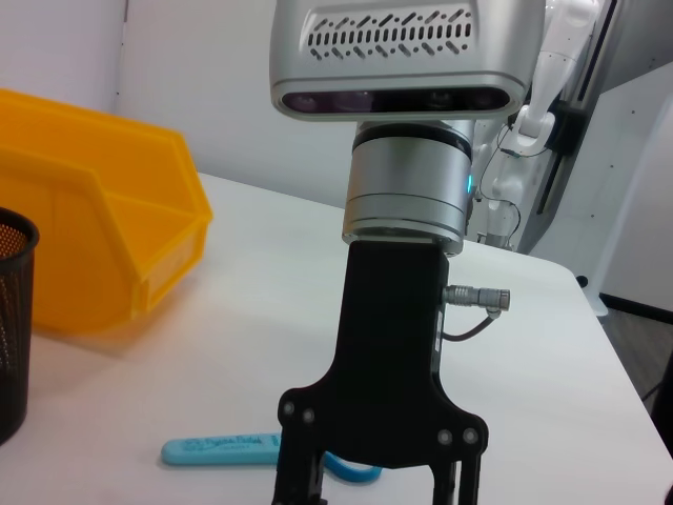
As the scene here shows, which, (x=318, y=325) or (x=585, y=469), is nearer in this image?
(x=585, y=469)

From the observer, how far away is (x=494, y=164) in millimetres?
1974

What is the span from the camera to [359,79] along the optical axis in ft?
0.58

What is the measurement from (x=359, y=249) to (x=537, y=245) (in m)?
1.95

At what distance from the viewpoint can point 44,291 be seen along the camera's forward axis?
0.41 meters

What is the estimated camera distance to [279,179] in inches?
33.49

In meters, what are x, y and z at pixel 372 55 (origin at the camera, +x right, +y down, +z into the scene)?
(0.012, -0.055, 0.176)

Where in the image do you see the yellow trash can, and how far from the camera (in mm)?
(95, 242), 385 mm

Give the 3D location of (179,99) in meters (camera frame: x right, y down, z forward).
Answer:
(-0.195, -0.203, 0.837)

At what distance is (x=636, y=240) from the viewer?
258.0cm

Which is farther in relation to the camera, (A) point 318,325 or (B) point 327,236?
(B) point 327,236

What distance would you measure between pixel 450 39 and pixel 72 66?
0.64 m

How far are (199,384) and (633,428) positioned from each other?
0.31 meters

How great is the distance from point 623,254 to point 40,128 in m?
2.54

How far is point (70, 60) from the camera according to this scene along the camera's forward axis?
2.319ft

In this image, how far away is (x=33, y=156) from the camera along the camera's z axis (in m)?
0.37

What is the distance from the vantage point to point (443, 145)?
0.20m

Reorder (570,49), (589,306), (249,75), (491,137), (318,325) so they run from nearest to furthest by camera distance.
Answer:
(318,325) → (589,306) → (249,75) → (570,49) → (491,137)

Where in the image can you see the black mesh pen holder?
[9,327]
